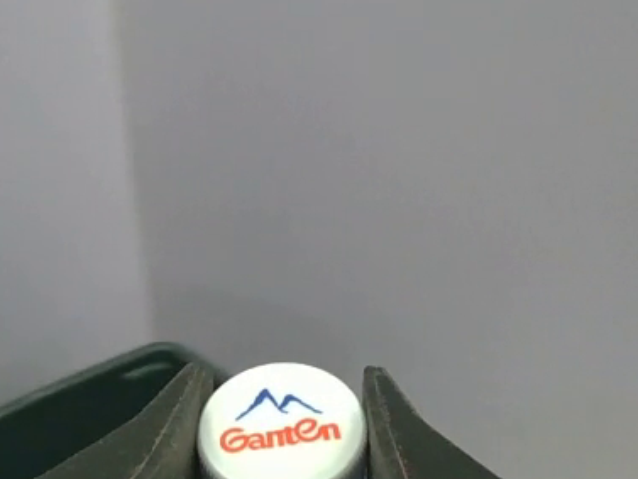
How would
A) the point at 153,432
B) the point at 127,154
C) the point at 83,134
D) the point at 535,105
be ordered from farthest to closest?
the point at 127,154 → the point at 83,134 → the point at 535,105 → the point at 153,432

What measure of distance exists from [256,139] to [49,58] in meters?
0.169

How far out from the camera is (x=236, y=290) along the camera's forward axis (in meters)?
0.638

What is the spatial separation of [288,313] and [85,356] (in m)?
0.190

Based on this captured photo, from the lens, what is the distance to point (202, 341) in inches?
26.86

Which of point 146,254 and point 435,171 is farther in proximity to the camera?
point 146,254

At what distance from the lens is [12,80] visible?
48.5 cm

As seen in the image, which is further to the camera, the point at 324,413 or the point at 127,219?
the point at 127,219

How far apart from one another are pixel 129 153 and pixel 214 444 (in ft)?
1.774

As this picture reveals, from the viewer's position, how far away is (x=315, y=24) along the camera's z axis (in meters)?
0.508

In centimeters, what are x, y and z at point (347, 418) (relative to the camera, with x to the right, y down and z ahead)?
(0.5, 3.4, 12.2)

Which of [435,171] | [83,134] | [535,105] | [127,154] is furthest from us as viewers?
[127,154]

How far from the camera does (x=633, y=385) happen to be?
514 mm

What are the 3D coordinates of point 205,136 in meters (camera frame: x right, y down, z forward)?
(-0.098, -0.088, 0.585)

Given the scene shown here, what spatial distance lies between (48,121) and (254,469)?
472 mm

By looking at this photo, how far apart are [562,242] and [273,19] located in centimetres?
27.6

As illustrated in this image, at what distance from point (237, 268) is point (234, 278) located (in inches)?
0.53

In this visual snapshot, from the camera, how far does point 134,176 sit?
62.9 centimetres

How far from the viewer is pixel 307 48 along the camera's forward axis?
517mm

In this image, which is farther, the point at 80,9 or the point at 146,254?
the point at 146,254

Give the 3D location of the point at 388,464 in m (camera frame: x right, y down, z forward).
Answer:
(0.009, 0.031, 0.089)

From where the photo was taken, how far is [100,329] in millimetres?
615

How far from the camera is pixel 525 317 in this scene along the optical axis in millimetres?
529
